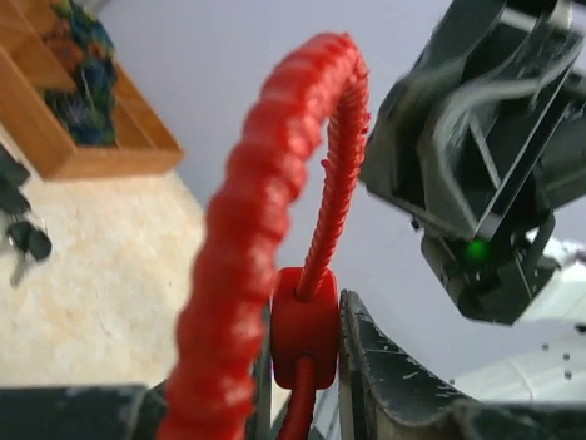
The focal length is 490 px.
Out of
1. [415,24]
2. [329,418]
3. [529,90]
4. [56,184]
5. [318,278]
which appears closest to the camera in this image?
[318,278]

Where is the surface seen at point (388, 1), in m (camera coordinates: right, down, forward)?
(0.145, -0.329, 0.746)

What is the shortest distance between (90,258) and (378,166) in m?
0.376

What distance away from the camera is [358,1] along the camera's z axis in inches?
29.78

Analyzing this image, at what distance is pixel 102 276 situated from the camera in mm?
472

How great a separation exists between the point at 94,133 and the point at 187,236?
0.678ft

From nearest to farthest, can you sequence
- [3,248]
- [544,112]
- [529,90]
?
[529,90] < [544,112] < [3,248]

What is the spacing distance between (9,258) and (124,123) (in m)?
0.291

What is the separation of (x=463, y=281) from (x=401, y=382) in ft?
0.830

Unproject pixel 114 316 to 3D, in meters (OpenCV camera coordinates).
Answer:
(-0.164, 0.089, 0.451)

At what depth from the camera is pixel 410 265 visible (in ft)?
2.526

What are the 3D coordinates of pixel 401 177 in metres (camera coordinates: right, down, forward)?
(0.042, -0.016, 0.189)

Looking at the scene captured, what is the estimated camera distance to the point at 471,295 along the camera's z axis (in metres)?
0.316

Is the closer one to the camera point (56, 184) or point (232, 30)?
point (56, 184)

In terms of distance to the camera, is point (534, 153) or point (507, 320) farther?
point (507, 320)

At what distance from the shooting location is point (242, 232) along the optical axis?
0.050 meters

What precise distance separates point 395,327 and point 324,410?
0.596 ft

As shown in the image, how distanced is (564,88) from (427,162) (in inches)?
4.38

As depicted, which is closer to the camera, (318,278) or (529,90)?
(318,278)

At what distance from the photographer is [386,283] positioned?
0.781 meters

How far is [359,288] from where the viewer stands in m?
0.791

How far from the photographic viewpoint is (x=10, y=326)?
35.2 centimetres

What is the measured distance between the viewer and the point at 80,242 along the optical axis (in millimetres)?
479
